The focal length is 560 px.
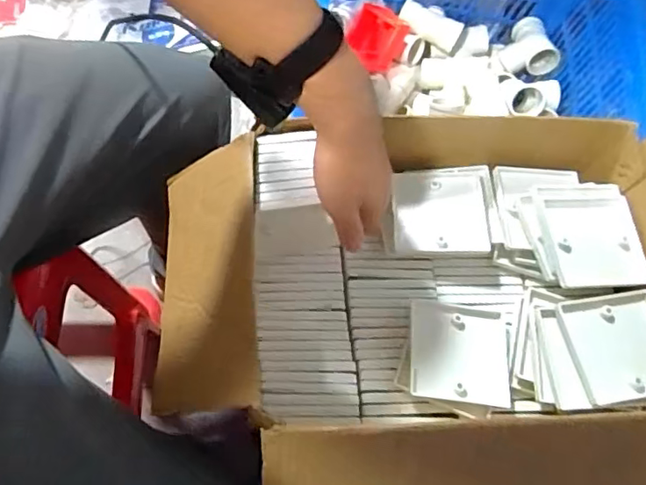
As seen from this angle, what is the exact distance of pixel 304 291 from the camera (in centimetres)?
51.8

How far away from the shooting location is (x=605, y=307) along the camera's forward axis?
49.6cm

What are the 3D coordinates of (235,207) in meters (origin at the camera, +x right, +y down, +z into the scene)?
(-0.072, -0.029, 0.456)

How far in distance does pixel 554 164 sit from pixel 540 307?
14.7 cm

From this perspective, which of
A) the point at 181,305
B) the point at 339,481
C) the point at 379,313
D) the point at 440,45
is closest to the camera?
the point at 339,481

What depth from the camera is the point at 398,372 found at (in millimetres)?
498

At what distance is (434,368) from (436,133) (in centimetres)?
20.9

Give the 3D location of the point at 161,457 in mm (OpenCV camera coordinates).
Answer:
(-121, 161, 411)

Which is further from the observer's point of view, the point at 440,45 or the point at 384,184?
the point at 440,45

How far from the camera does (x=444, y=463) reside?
0.41 m

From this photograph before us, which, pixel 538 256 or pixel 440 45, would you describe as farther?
pixel 440 45

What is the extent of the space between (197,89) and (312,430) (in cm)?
35.3

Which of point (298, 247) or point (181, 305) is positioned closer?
point (181, 305)

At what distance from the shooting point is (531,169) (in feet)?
1.88

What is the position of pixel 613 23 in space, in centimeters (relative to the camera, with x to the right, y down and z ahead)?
(47.2, -35.8, 95.6)

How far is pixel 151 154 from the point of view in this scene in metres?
0.56

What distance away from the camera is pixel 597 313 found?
0.49m

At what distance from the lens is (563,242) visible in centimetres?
51.6

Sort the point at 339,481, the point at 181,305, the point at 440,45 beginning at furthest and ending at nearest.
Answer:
the point at 440,45 > the point at 181,305 > the point at 339,481

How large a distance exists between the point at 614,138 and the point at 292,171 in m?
0.29

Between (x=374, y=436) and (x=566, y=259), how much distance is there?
0.807ft

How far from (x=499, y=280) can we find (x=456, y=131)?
0.15 metres

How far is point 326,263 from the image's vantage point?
1.738ft
